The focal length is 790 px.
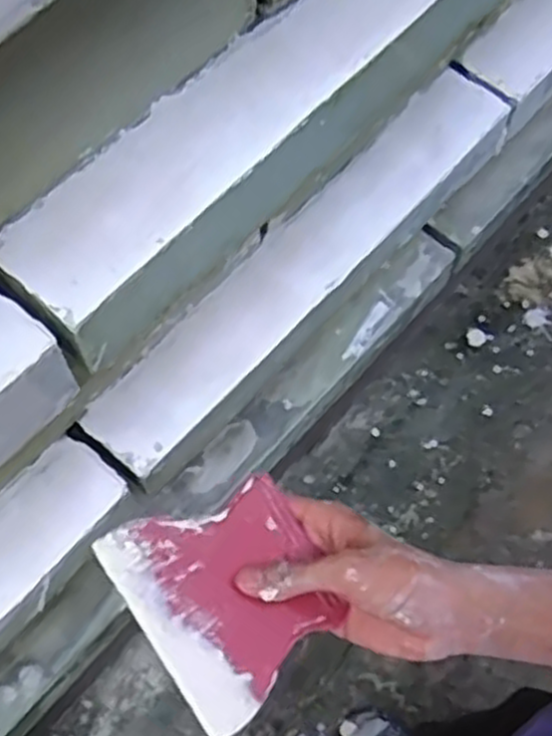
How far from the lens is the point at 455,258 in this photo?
121.1 cm

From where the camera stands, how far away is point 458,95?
95.2cm

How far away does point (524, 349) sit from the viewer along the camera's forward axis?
1.68 meters

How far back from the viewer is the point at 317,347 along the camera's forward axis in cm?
109.8

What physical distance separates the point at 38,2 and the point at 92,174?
0.715 feet

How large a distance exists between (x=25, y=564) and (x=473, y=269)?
1309 millimetres

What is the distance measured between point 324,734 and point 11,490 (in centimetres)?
90.5

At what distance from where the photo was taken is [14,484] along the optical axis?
739 mm

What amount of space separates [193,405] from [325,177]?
11.92 inches

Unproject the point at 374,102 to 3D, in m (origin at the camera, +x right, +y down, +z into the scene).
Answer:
(0.075, -0.198, 0.631)

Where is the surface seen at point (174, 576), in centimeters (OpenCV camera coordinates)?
(-5.5, 11.5, 42.2)

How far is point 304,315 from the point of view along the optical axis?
82.9cm

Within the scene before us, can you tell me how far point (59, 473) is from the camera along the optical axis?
29.17 inches

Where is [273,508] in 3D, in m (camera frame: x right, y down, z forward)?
(-0.001, 0.083, 0.454)

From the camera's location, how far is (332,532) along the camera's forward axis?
0.45 metres

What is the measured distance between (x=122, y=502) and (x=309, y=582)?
36.5 centimetres

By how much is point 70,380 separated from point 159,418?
0.792 ft

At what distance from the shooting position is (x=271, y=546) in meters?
0.45
